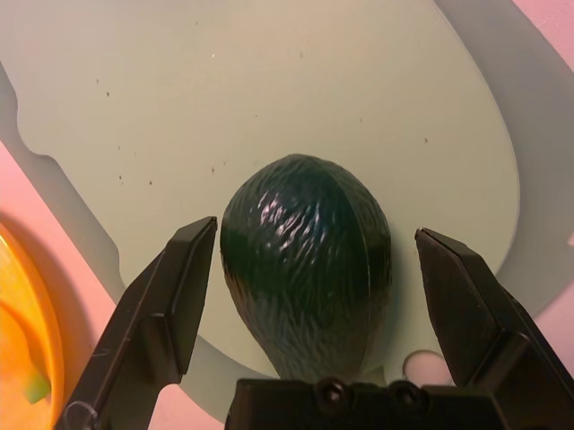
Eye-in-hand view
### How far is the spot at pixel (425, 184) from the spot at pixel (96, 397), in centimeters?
12.6 cm

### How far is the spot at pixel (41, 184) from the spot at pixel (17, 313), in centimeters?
7.5 cm

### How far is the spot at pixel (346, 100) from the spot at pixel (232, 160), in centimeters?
5.7 cm

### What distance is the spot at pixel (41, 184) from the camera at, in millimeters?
201 mm

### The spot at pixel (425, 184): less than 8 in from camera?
yes

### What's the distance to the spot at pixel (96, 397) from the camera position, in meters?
0.061 m

